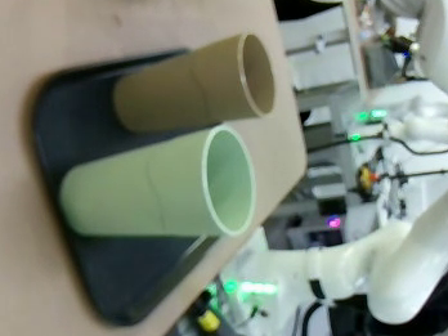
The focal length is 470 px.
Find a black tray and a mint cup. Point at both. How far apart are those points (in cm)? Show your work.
Black tray: at (126, 272), depth ≈ 47.5 cm
Mint cup: at (184, 186), depth ≈ 33.1 cm
Offset across the image ≈ 12.1 cm
Depth offset = 47.5 − 33.1 = 14.4 cm
Total distance = √(offset across the image² + depth offset²) = √(12.1² + 14.4²) = 18.8 cm
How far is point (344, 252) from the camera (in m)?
0.948
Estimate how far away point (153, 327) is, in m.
0.509
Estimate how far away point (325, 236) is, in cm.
316.9
